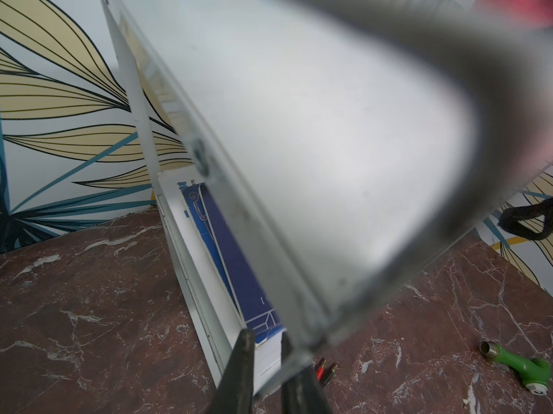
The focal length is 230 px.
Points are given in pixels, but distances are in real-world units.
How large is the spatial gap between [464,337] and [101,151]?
66.5cm

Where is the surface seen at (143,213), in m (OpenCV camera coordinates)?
(-0.256, 0.012, 0.435)

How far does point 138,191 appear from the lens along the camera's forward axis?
0.430 m

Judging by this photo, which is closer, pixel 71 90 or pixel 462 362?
pixel 71 90

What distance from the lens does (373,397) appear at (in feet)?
1.080

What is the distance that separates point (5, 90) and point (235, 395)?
390 millimetres

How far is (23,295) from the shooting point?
311 millimetres

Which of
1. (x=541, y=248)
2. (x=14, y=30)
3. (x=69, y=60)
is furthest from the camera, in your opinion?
(x=541, y=248)

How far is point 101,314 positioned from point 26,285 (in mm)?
120

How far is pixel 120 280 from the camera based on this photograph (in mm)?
352

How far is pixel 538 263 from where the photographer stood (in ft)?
1.885

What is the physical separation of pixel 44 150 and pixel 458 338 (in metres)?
0.700

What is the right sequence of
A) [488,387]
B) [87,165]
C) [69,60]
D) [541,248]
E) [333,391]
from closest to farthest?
[69,60] → [333,391] → [87,165] → [488,387] → [541,248]

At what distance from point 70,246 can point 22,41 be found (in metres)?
0.271

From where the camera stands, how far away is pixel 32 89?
10.28 inches

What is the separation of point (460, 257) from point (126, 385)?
657 millimetres

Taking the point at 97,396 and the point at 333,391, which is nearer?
the point at 97,396

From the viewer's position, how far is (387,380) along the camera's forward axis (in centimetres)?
34.6

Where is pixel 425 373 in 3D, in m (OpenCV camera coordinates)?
(0.227, 0.238, 0.365)

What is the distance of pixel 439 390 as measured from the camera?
0.353m

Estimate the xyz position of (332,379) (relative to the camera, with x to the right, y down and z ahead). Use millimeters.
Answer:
(78, 228, 332)

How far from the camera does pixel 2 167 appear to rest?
0.946ft

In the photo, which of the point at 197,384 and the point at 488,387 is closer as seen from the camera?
the point at 197,384
